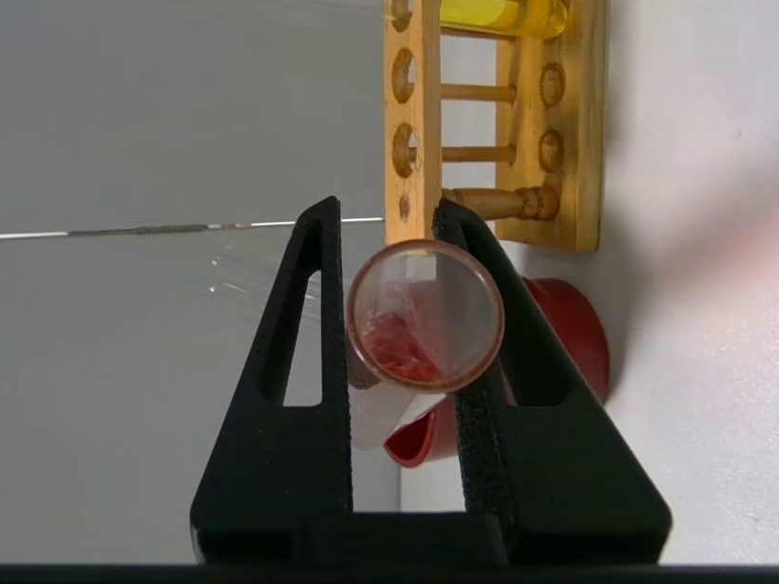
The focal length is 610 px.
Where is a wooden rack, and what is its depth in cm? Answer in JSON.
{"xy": [541, 203], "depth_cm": 27.1}
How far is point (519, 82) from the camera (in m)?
0.29
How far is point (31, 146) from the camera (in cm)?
39.4
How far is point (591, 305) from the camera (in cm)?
27.6
